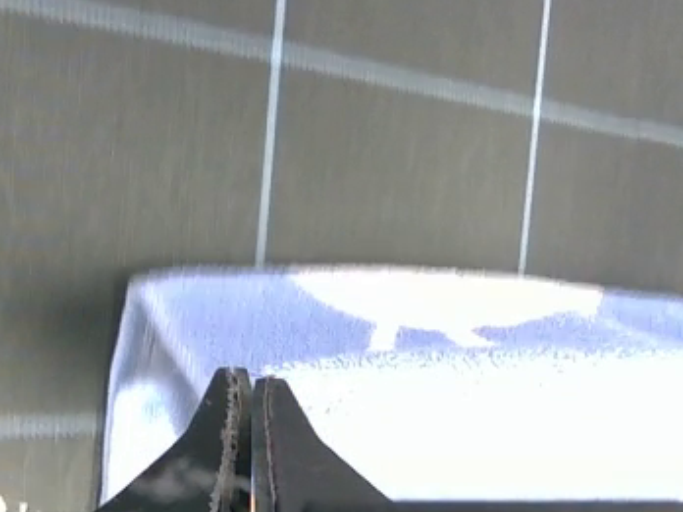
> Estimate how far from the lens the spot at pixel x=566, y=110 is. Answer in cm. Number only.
29.0
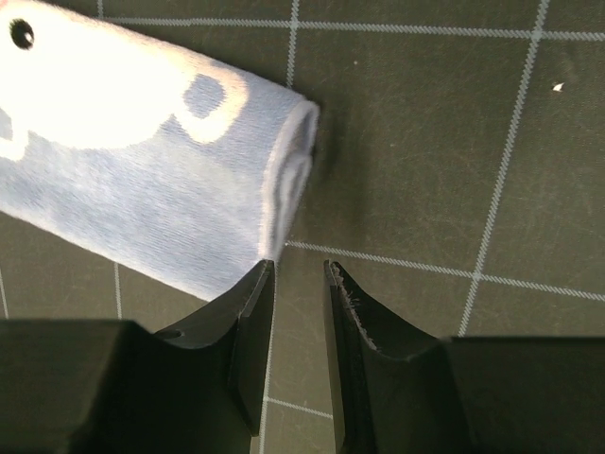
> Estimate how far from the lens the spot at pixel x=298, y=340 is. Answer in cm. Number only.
22.0
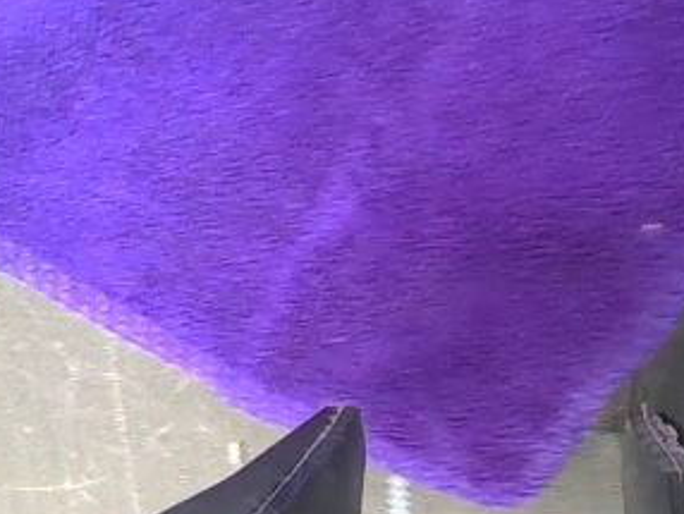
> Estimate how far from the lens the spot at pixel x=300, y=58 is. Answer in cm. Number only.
14.7
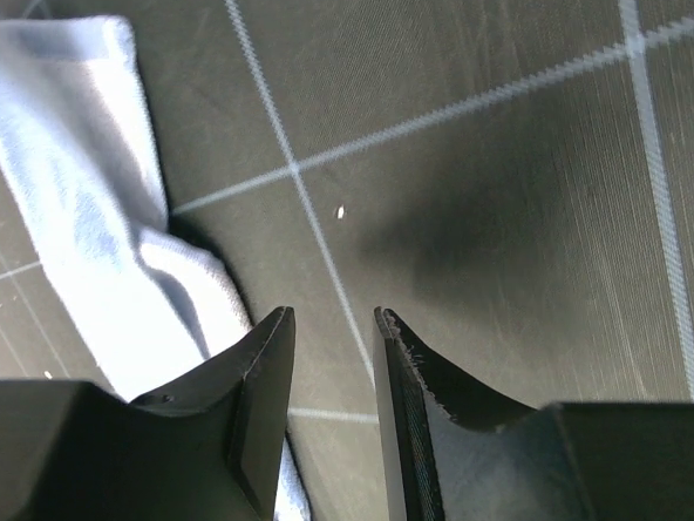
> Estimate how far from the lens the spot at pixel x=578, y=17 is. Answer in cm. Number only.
10.3
